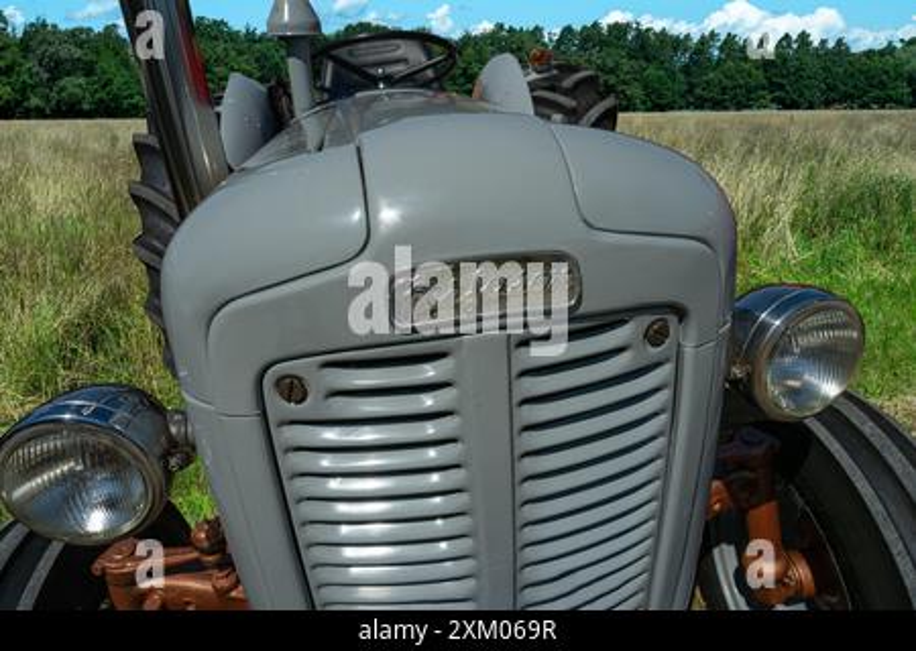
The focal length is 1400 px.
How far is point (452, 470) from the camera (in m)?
1.431
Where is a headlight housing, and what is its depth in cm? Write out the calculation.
Position in the image: (796, 348)
Edge pixels: (768, 416), (819, 289)
Size in the image = sqrt((819 - 768)**2 + (416 - 289)**2) = 137 px
Actual size ~ 15.8 cm
Depth = focal length * actual size / size in the image = 1400 * 15.8 / 137 = 161.5 cm
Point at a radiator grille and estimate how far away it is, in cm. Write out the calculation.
Position in the image: (481, 468)
Edge pixels: (285, 489), (664, 452)
Size in the image = sqrt((664 - 285)**2 + (489 - 452)**2) = 381 px
Actual size ~ 39.5 cm
Depth = focal length * actual size / size in the image = 1400 * 39.5 / 381 = 145.1 cm
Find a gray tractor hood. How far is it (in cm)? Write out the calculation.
Position in the image: (436, 216)
Edge pixels: (167, 253), (717, 188)
Size in the image = sqrt((717 - 167)**2 + (253 - 188)**2) = 554 px
Actual size ~ 54.1 cm
Depth = focal length * actual size / size in the image = 1400 * 54.1 / 554 = 136.7 cm
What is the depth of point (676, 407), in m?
1.521
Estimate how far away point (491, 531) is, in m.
1.463
